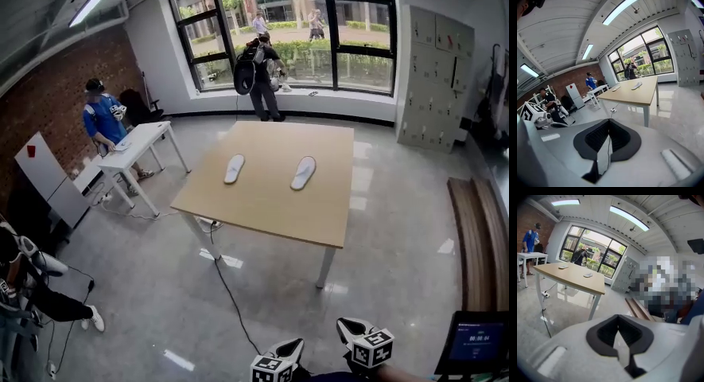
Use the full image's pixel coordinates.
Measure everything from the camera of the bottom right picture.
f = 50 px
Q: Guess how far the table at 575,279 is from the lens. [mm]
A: It's roughly 534 millimeters from the lens.
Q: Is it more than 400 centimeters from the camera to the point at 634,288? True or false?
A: False.
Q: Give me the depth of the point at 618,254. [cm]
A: It's roughly 264.8 centimeters from the lens.
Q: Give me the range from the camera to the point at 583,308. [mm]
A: 1076 millimeters.
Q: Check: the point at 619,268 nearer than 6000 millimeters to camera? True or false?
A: True.
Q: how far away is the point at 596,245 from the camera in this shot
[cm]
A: 235.9 centimeters.
